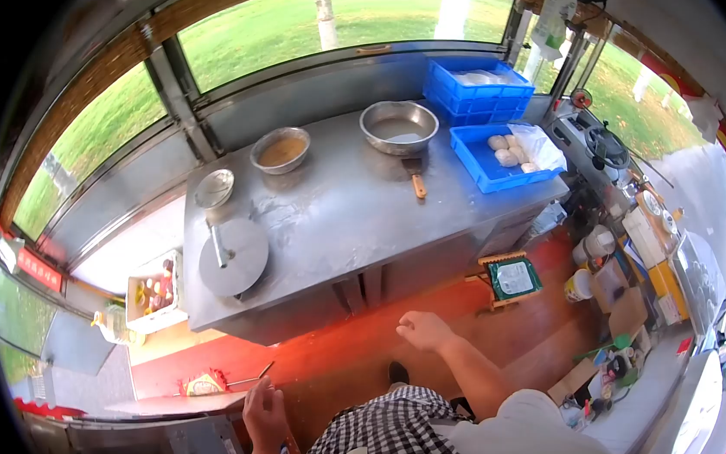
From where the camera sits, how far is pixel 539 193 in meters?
0.97

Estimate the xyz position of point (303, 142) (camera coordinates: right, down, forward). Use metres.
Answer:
(-0.228, -0.317, 0.954)

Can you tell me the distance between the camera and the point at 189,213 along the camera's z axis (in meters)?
0.84

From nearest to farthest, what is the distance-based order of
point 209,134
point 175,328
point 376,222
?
point 376,222 → point 209,134 → point 175,328

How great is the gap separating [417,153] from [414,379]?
1151 millimetres

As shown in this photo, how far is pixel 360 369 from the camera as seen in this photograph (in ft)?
4.22

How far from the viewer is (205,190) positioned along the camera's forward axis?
86.7cm

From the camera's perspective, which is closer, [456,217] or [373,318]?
[456,217]

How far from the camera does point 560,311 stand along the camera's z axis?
1.39m

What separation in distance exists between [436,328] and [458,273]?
1.06 m

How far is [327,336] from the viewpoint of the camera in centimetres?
138.9

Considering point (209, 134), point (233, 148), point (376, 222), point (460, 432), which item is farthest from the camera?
point (233, 148)

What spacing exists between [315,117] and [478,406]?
1.24 meters

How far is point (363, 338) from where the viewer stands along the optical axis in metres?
1.34

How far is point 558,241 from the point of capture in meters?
1.71

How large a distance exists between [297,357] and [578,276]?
187.2 centimetres

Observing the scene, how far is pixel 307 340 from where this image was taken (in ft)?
4.55

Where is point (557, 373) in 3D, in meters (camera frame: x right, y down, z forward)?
(1.214, 0.903, 1.146)

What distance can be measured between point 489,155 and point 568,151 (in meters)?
1.33

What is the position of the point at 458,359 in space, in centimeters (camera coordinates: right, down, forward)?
(16.4, 23.0, 40.3)

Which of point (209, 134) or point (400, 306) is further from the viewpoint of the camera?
point (400, 306)

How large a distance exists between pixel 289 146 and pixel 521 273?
51.57 inches

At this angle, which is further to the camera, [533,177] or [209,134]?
[209,134]
